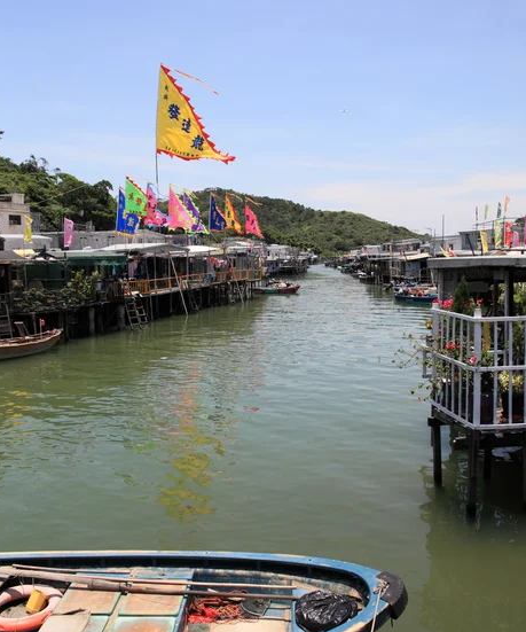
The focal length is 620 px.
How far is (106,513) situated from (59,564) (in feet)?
10.4

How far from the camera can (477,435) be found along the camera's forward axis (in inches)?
332

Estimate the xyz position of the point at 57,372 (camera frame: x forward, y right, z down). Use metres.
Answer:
(21.49, -7.07, 1.93)

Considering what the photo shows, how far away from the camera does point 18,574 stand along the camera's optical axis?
6316 millimetres

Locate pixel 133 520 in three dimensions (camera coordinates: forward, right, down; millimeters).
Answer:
(9546, -1976, 3111)

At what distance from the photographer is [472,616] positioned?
7085 millimetres

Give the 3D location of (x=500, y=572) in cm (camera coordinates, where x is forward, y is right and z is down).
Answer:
(788, 299, 323)

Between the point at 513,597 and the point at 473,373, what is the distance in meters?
2.75

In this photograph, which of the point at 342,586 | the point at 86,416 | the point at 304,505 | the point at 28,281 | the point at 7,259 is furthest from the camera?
the point at 28,281

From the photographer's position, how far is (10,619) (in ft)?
18.8

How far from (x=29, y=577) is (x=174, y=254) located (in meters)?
34.5

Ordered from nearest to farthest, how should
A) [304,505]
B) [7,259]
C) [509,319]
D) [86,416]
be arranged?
[509,319] → [304,505] → [86,416] → [7,259]

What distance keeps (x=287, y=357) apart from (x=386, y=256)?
5559 cm

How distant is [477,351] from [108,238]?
4107 cm

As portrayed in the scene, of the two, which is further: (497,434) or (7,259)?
(7,259)

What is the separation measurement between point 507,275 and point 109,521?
23.0 feet

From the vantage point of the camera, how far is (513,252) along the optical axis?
10287 millimetres

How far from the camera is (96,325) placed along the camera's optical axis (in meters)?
31.4

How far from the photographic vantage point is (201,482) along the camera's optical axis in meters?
11.1

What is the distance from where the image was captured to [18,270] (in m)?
31.3

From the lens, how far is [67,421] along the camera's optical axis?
49.8 ft

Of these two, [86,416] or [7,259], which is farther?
[7,259]

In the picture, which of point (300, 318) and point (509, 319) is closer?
point (509, 319)
